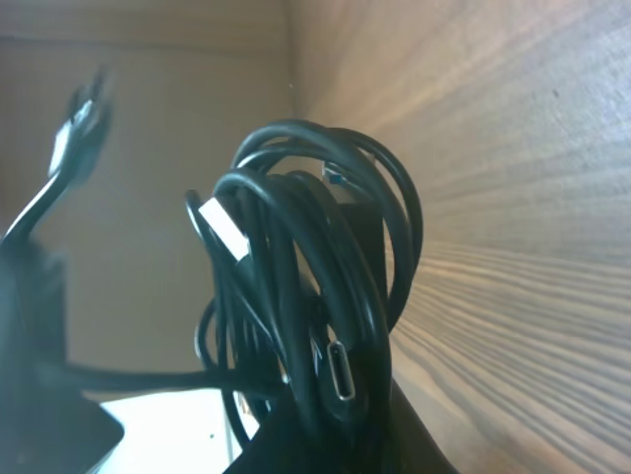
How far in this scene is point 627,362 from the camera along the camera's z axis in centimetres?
19.3

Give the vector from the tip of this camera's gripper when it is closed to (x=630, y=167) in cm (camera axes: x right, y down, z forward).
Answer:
(13.7, -6.6, 8.9)

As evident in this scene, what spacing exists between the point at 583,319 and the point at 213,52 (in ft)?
2.74

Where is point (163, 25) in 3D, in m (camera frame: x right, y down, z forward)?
(-0.292, -0.409, 0.843)

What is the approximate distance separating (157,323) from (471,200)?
731 millimetres

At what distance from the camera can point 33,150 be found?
82.7 cm

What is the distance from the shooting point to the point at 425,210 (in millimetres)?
379

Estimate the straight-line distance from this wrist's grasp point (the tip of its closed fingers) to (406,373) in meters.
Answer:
0.39

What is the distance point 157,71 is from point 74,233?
0.35 metres

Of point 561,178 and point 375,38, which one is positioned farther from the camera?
point 375,38

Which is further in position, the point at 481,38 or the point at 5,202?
the point at 5,202

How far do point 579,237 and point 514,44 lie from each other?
0.12 metres

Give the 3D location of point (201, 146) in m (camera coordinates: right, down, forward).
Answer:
(-0.223, -0.179, 0.863)

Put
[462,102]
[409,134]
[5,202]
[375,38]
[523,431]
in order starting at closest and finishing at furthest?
[523,431] → [462,102] → [409,134] → [375,38] → [5,202]

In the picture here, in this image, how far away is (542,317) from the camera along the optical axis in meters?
0.25

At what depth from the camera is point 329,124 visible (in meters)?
0.65

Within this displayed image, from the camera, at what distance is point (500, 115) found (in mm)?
267

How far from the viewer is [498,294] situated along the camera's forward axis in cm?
28.6

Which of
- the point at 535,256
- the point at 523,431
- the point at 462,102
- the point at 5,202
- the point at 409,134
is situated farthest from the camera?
the point at 5,202

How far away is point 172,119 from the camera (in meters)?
0.85

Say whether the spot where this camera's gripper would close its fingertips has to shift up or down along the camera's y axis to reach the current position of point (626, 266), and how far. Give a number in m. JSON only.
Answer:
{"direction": "up", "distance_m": 0.021}

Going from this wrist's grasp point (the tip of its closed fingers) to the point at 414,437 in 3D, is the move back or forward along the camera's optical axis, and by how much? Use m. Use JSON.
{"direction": "back", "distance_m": 0.032}

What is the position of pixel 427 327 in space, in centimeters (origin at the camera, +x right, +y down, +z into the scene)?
(10.7, 8.5, 39.5)

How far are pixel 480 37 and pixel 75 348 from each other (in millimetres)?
883

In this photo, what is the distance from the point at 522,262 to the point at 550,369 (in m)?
0.07

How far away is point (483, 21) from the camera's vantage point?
0.28 metres

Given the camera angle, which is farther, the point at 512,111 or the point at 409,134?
the point at 409,134
